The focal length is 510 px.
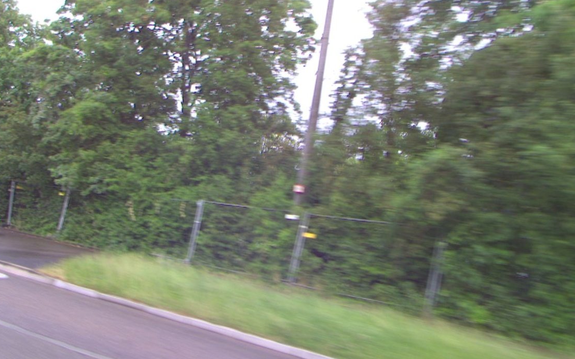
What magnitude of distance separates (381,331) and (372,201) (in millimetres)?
7550

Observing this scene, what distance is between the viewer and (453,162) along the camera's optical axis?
1084 centimetres

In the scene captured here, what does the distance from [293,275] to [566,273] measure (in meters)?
6.14

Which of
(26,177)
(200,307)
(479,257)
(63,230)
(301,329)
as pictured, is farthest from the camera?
(26,177)

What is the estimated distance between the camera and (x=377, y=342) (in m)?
6.90

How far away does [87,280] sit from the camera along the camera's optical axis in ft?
31.7

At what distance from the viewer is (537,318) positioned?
426 inches

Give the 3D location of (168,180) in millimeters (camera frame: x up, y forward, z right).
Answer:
(-39, 15959, -3747)

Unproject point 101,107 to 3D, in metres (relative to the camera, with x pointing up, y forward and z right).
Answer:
(2.29, 16.74, -6.15)

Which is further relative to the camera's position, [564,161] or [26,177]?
[26,177]

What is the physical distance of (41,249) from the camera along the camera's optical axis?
580 inches

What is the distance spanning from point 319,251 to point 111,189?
6880 millimetres

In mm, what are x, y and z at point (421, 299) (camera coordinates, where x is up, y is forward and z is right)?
(-2404, 10788, 2768)

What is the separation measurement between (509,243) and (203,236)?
8.10 metres

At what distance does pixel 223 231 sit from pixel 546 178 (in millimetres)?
8808

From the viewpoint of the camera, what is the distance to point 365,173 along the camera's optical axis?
14.4 m

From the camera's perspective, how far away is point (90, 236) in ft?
58.4

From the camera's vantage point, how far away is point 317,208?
13224mm

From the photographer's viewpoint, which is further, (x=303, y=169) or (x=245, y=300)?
(x=303, y=169)

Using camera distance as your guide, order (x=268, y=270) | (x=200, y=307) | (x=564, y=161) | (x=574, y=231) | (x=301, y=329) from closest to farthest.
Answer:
(x=301, y=329)
(x=200, y=307)
(x=564, y=161)
(x=574, y=231)
(x=268, y=270)

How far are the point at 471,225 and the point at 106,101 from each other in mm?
12109

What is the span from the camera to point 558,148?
970 centimetres

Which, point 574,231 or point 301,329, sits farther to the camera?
point 574,231
